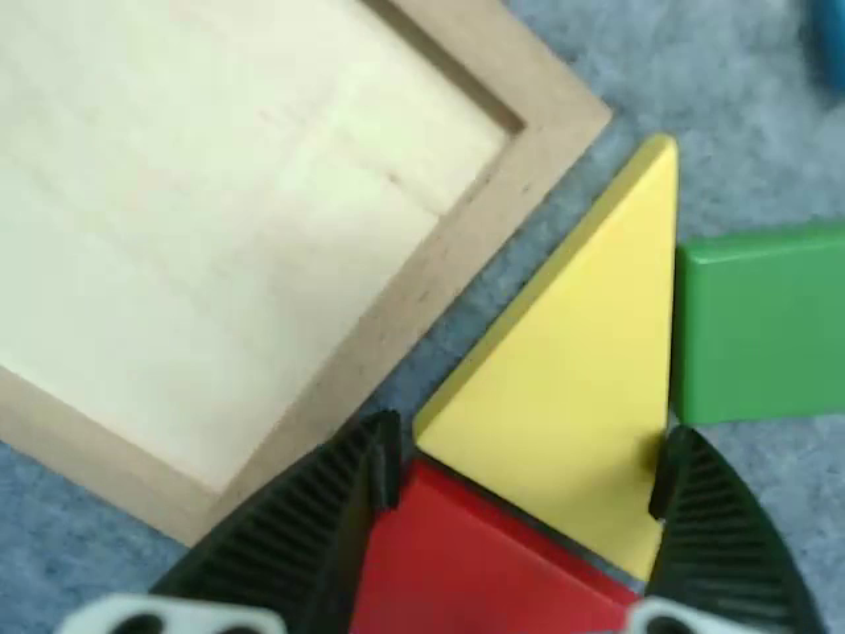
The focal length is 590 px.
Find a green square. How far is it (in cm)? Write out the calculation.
Position in the image: (758, 325)
Edges: (757, 230), (757, 419)
Size in pixels = 419 - 230 = 189 px
True size: about 3.6 cm
Depth = focal length * true size / size in pixels = 590 * 3.6 / 189 = 11.2 cm
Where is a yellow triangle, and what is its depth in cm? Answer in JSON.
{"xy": [580, 369], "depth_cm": 11.1}
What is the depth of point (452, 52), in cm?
9.1
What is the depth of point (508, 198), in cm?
10.0
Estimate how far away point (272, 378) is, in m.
0.122
